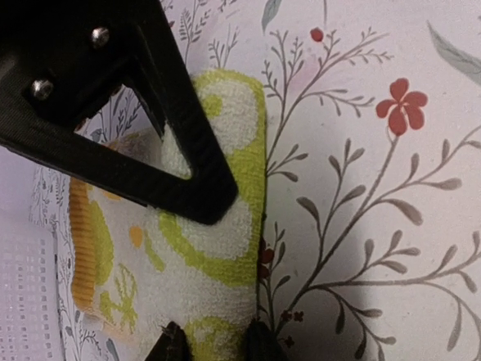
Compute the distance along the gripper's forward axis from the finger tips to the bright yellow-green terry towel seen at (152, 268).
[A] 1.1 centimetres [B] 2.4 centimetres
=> A
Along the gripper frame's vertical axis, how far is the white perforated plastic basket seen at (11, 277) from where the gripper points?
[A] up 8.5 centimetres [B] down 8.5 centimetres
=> B
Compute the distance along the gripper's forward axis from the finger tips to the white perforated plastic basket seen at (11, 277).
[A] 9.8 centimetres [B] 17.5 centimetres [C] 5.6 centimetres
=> A
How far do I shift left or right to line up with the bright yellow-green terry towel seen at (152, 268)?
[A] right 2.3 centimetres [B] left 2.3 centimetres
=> B
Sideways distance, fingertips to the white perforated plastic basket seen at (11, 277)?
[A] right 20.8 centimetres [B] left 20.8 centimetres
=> B
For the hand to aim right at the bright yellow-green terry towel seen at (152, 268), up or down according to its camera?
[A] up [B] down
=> A
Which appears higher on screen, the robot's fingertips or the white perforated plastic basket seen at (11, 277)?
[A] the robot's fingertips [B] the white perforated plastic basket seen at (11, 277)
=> B
